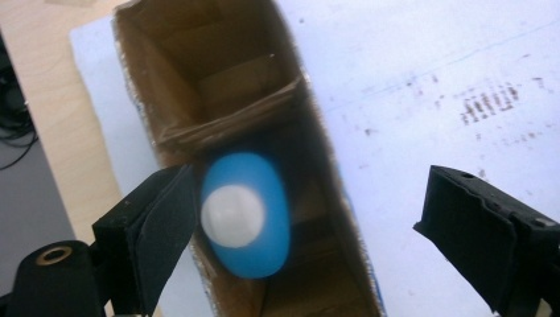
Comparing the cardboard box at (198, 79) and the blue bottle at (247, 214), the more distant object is the cardboard box.
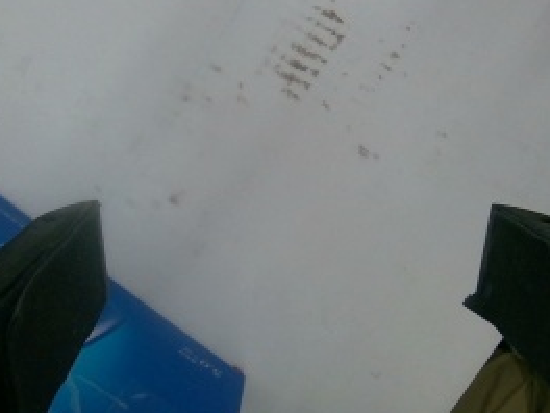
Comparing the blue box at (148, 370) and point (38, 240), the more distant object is the blue box at (148, 370).
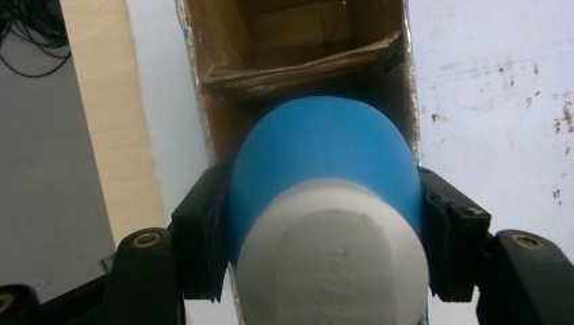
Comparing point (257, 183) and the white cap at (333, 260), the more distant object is point (257, 183).
